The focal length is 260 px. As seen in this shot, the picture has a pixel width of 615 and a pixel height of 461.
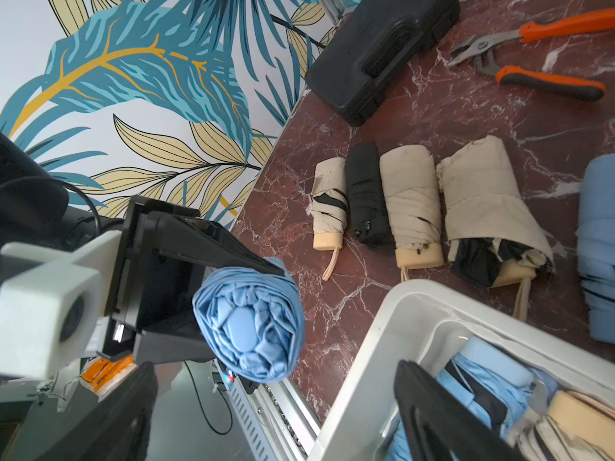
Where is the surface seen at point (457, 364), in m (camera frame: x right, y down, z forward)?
(0.151, 0.128, 0.287)

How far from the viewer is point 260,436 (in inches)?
17.32

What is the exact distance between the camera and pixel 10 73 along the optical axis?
0.38 meters

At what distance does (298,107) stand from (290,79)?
0.12 metres

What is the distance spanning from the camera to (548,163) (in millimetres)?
332

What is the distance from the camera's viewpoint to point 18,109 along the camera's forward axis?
0.40 m

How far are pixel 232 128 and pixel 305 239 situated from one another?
1.210 feet

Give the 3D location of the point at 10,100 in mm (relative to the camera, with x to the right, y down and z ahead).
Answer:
(-525, -214, 392)

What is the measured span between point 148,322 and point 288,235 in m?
0.40

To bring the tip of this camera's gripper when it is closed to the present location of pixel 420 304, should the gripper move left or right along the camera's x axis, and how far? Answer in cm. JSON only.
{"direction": "right", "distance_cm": 11.2}

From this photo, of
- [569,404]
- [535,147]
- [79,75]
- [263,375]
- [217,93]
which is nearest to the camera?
[263,375]

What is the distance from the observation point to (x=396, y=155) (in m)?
0.39

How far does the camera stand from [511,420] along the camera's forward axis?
0.26m

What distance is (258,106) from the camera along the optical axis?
696mm

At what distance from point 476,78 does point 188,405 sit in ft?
2.62

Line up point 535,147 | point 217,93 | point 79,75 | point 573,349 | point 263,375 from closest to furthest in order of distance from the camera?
point 263,375 → point 573,349 → point 535,147 → point 79,75 → point 217,93

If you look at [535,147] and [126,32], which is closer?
[535,147]

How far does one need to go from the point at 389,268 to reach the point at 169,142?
1.801 ft

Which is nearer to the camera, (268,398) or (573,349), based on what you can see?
(573,349)

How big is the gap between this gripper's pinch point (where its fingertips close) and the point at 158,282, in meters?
0.11

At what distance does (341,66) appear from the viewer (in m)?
0.51

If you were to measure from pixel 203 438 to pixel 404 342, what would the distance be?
48.7 cm

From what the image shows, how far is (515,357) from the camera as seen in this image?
0.28 m

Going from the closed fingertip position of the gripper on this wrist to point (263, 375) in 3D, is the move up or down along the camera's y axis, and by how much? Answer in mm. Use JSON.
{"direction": "down", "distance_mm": 20}

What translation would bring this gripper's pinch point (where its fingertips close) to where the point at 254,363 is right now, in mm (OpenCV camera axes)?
(-17, 14, 35)

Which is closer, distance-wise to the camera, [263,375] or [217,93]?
[263,375]

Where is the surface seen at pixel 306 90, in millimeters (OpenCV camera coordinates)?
(-6, -341, 674)
